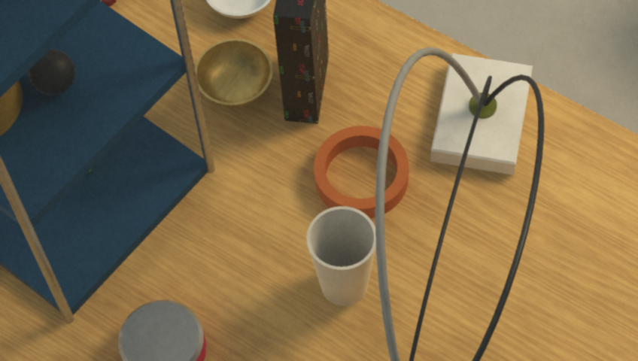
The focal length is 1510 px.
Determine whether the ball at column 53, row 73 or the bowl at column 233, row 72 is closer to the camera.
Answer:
The ball.
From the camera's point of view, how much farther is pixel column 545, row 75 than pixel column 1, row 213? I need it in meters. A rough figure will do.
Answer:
1.2 m.
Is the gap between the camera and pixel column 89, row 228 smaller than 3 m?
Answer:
Yes.
